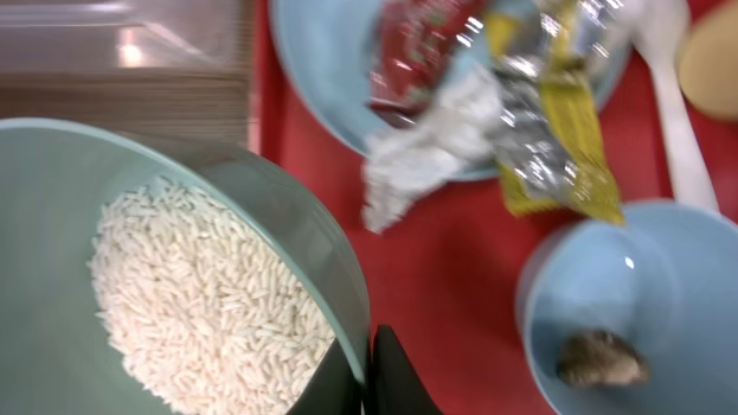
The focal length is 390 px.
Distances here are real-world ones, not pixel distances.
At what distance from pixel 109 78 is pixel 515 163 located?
0.23 m

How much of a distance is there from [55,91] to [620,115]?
1.085 feet

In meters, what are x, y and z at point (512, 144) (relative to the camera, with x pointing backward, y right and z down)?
(-0.192, 0.072, -0.032)

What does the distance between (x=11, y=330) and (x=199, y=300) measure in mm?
49

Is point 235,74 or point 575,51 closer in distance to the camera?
point 575,51

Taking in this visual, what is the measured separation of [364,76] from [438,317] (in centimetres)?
14.6

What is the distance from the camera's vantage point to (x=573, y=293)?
222mm

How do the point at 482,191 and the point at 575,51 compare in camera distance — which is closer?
the point at 575,51

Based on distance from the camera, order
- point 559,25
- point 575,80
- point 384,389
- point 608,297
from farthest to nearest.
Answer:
point 608,297 > point 575,80 > point 559,25 > point 384,389

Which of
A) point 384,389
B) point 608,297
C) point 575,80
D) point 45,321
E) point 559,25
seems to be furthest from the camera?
point 608,297

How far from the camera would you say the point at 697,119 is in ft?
0.71

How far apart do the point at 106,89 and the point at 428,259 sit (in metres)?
0.21

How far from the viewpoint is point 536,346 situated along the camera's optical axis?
0.22 metres

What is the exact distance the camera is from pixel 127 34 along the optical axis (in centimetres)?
22.4

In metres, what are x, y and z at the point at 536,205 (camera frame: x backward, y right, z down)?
(-0.170, 0.074, -0.001)

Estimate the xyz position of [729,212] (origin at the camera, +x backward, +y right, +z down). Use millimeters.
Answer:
(-219, 208, 3)

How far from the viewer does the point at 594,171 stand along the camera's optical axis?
169mm

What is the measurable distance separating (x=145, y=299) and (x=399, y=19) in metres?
0.17

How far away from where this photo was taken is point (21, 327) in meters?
0.11

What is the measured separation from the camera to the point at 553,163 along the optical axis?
173 millimetres

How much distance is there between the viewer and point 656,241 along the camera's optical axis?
0.21 meters

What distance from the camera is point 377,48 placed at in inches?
7.55

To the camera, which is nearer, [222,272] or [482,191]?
[222,272]
